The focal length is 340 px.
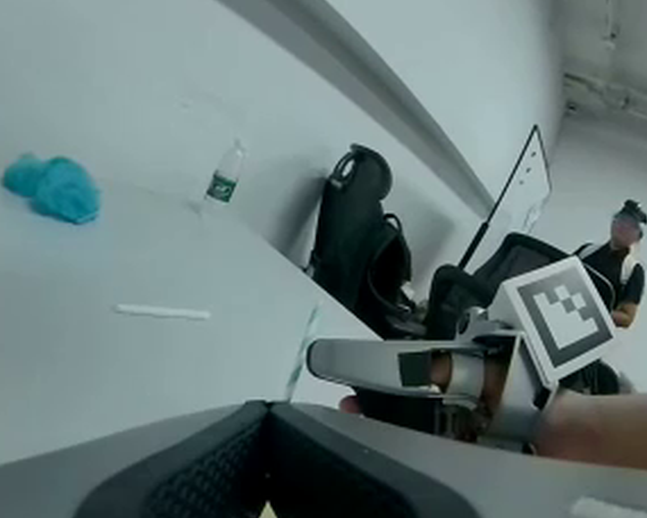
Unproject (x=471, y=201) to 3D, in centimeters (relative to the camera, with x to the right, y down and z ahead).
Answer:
(123.7, -47.1, 280.1)

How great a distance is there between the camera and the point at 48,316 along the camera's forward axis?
0.28 meters

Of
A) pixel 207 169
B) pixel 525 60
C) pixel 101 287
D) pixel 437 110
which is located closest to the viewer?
pixel 101 287

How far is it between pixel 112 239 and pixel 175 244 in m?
0.14

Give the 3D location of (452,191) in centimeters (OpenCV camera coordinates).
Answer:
(95.4, -48.1, 247.0)

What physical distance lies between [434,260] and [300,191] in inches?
68.37

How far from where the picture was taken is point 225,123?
103.7 centimetres

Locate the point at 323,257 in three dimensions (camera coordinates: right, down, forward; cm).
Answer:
(0.1, -0.4, 136.6)

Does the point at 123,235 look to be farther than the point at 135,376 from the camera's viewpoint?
Yes

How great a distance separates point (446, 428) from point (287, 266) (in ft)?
2.07

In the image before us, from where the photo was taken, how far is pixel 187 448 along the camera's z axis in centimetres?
7.4

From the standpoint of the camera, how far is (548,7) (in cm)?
203.2

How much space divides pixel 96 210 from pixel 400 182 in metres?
1.68

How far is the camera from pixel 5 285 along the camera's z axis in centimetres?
27.2

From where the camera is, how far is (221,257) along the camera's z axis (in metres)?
0.67

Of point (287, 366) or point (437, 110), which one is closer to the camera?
point (287, 366)

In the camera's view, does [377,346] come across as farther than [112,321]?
No

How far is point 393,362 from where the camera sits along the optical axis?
0.693 feet

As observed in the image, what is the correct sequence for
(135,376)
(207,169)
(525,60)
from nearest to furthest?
(135,376), (207,169), (525,60)

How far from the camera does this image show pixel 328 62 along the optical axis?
3.871 ft

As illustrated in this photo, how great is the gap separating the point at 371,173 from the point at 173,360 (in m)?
1.03

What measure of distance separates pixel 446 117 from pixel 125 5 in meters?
1.52

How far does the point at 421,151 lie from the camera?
6.273 feet
